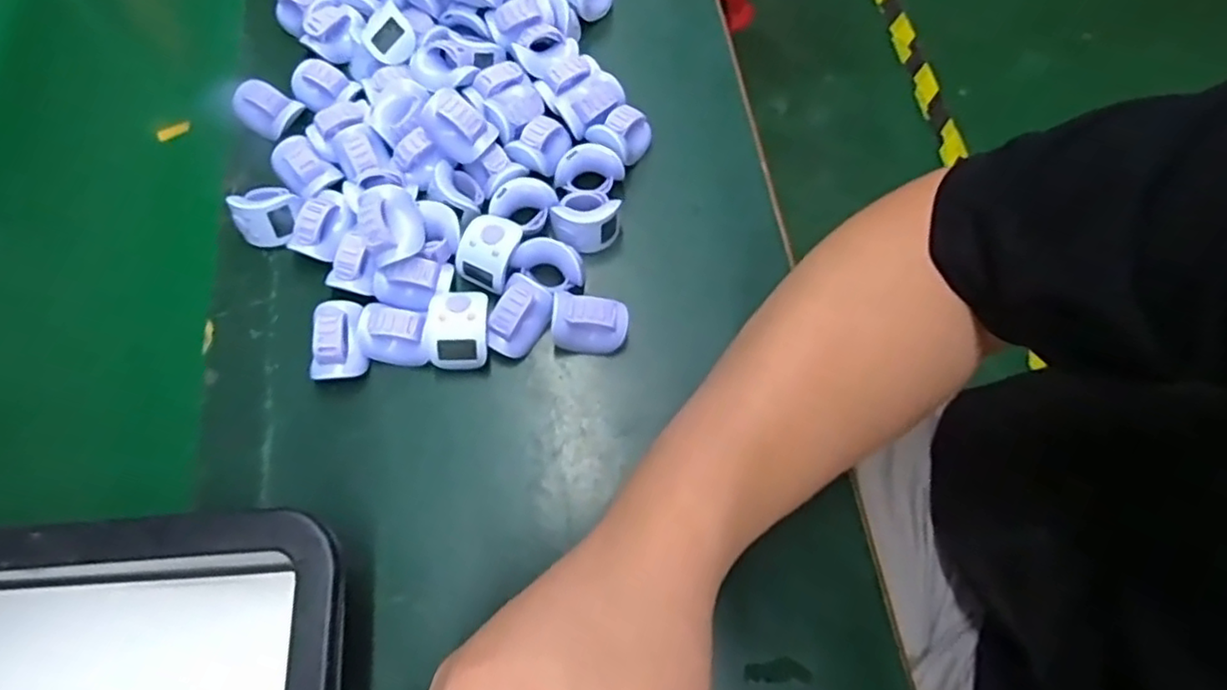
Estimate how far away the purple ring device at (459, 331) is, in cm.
36.0
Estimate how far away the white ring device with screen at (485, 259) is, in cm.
37.3
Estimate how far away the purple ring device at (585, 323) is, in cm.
36.0
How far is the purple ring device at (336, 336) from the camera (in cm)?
35.8
